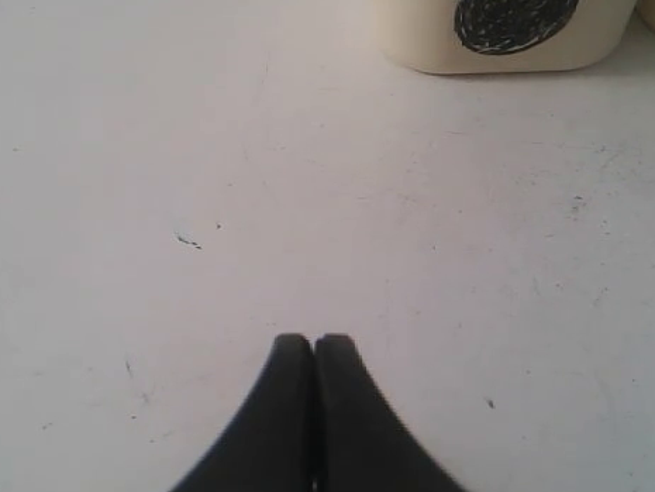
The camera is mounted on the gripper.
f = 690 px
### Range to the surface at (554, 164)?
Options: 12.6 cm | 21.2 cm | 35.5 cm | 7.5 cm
35.5 cm

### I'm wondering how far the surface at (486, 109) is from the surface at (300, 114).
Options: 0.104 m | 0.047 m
0.104 m

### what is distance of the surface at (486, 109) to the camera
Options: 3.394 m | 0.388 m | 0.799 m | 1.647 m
0.388 m

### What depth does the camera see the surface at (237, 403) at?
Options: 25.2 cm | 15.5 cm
25.2 cm

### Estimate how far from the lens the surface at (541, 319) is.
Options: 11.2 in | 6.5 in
11.2 in

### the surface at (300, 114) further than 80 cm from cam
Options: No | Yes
No

